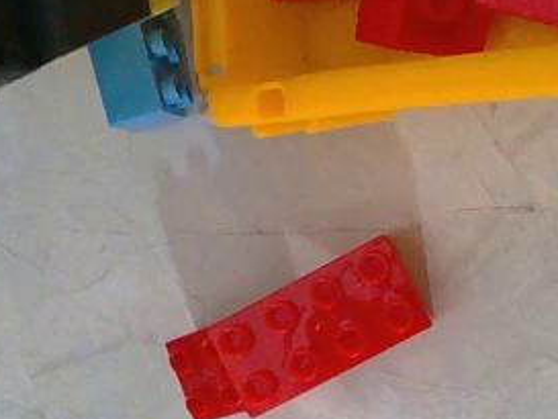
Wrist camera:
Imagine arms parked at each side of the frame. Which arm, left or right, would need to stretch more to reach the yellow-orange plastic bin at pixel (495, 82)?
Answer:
left
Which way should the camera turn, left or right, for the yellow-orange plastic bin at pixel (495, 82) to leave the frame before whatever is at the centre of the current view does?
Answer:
left
